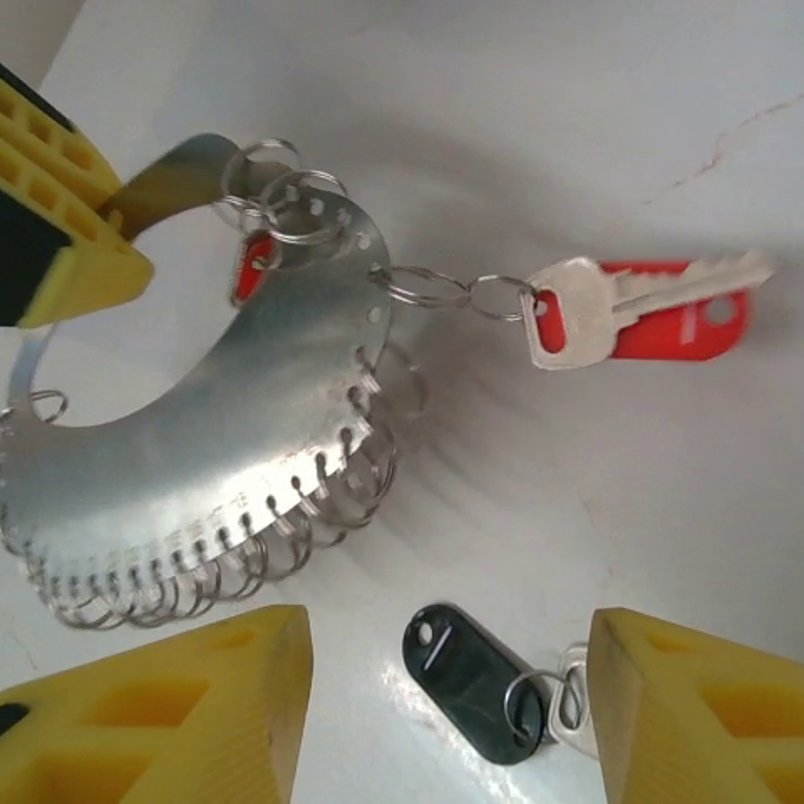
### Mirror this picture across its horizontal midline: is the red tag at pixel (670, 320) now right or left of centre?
right

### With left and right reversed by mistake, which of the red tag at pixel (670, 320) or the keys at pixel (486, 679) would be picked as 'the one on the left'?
the red tag

